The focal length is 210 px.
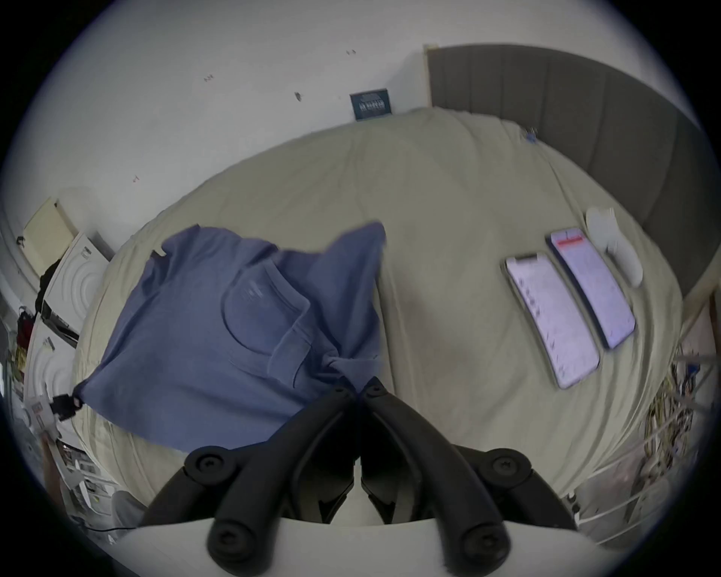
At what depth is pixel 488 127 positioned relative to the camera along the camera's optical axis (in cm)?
37.1

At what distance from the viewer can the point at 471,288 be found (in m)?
0.184

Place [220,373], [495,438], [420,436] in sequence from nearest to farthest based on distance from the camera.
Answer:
[420,436] → [495,438] → [220,373]

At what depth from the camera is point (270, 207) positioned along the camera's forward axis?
13.46 inches

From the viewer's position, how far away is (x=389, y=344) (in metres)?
0.170

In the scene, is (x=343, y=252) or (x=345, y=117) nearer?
(x=343, y=252)

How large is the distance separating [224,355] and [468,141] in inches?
22.24

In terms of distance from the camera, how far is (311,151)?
1.626 ft

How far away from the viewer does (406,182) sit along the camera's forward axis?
0.297 meters

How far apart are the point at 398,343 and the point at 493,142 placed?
1.535ft

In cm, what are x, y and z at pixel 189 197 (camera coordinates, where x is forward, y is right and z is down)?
(63.7, -70.9, -37.9)

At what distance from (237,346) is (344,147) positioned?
0.495m

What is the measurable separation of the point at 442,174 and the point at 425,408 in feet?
1.074

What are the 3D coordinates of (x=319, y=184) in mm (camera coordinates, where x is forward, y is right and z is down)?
(348, -73, -188)

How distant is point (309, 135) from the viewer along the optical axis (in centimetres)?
71.6

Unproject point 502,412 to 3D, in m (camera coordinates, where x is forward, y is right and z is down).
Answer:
(0.120, 0.107, 0.093)

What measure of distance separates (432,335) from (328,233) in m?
0.176

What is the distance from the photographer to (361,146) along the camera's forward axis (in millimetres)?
429

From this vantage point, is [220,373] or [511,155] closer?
[220,373]

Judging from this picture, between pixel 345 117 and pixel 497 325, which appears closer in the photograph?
pixel 497 325

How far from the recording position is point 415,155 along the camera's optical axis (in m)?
0.347

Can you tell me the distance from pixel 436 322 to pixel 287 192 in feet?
1.135

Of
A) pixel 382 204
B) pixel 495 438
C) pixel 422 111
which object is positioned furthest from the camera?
pixel 422 111
